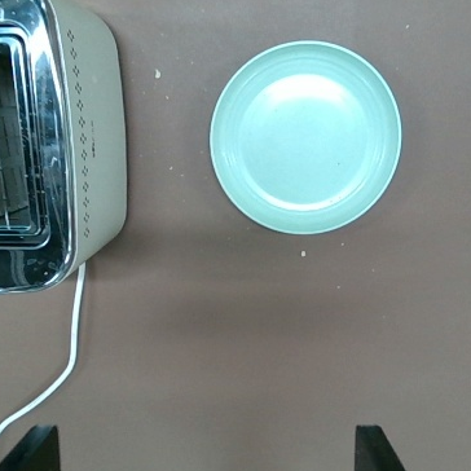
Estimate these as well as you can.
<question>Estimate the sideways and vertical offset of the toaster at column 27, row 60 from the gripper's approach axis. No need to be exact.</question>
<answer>Shift 14 cm to the left and 18 cm up.</answer>
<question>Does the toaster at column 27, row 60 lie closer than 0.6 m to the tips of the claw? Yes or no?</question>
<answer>yes</answer>
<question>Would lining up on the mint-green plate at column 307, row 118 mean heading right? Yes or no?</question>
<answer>yes</answer>
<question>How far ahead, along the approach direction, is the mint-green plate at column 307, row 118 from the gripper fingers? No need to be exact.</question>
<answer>It's 38 cm.</answer>
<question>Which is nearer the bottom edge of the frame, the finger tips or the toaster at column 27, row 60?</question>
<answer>The finger tips are closer to the bottom edge than the toaster at column 27, row 60.</answer>
